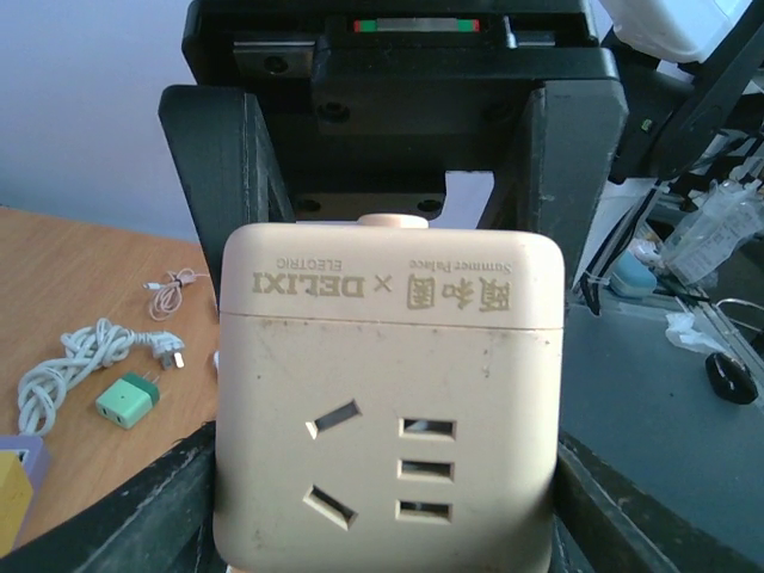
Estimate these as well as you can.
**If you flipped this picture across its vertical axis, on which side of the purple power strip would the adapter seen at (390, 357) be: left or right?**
left

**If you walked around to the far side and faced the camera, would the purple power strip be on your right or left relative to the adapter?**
right

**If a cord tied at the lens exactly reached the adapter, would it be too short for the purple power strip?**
yes

